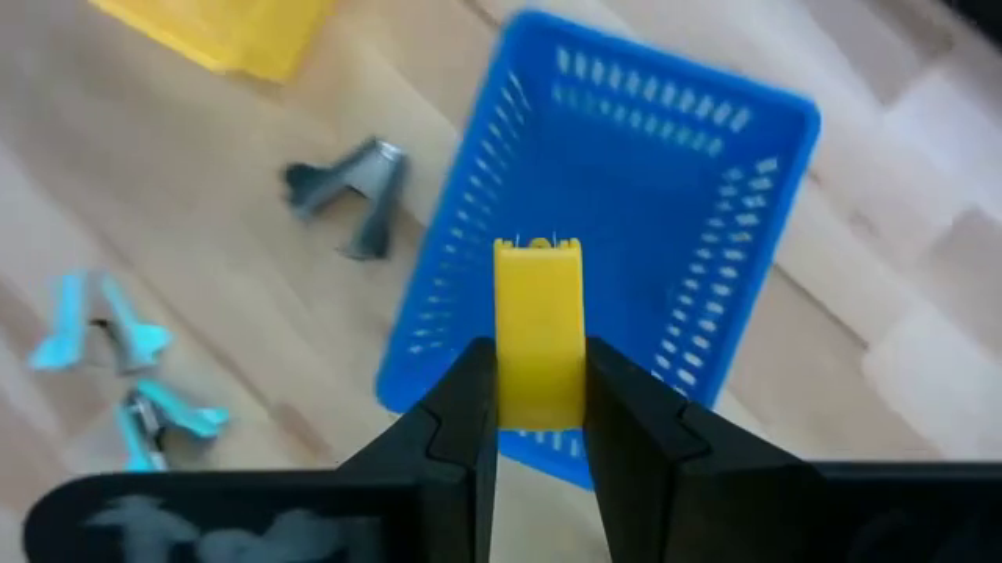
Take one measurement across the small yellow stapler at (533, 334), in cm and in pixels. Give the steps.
Physical size ≈ 1.6 cm
Edge pixels: (497, 336), (584, 333)
Size in pixels = √((584 - 497)² + (336 - 333)²) = 87 px
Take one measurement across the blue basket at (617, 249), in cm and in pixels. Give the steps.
Physical size ≈ 11.5 cm
Edge pixels: (442, 197), (752, 311)
Size in pixels = √((752 - 442)² + (311 - 197)²) = 330 px
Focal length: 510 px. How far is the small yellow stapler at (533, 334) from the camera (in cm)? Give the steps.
Depth = focal length × physical size / size in pixels = 510 × 1.6 / 87 = 9.4 cm
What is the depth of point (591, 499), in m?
0.23
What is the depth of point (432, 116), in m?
0.24
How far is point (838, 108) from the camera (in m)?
0.22
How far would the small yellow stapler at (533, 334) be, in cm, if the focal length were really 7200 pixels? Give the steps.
Depth = focal length × physical size / size in pixels = 7200 × 1.6 / 87 = 132.4 cm
